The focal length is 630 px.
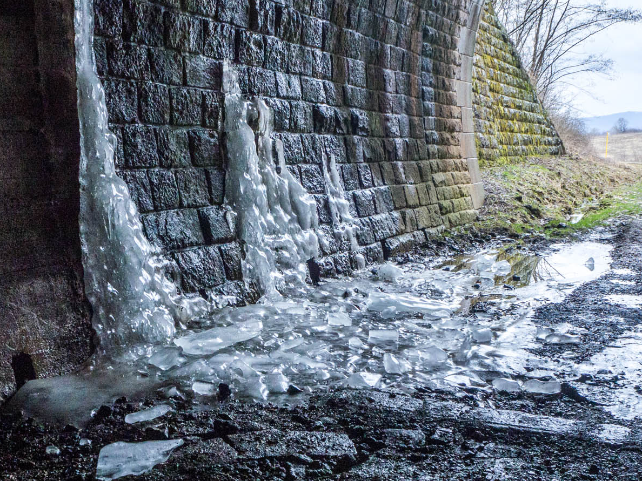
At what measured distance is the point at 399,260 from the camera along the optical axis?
7.48m

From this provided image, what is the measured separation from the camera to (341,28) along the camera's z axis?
22.2 ft

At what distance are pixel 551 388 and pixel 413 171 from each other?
5.29m

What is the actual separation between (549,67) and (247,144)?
25.9m

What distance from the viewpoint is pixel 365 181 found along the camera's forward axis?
730 cm

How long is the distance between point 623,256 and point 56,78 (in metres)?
6.88

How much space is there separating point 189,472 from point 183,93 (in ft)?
10.0

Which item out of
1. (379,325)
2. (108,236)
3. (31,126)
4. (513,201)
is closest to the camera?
(31,126)

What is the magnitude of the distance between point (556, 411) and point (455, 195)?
6.74m

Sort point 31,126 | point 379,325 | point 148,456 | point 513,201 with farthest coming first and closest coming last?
point 513,201, point 379,325, point 31,126, point 148,456

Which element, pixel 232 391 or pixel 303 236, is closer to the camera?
pixel 232 391

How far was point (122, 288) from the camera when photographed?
13.1ft

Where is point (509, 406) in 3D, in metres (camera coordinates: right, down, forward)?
(0.95, 0.84, 3.27)

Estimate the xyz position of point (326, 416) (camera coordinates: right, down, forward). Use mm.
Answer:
(24, 869, 3139)

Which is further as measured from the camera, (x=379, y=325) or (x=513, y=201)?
(x=513, y=201)

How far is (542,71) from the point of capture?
26.6m

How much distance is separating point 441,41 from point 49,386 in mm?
7652

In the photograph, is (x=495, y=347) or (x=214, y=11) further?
(x=214, y=11)

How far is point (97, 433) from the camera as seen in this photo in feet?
9.51

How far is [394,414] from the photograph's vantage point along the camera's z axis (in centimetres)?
316

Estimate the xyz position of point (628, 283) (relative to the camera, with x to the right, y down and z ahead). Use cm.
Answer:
(294, 41, 626)

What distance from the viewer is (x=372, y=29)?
290 inches

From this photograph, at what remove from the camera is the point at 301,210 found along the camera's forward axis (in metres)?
6.09
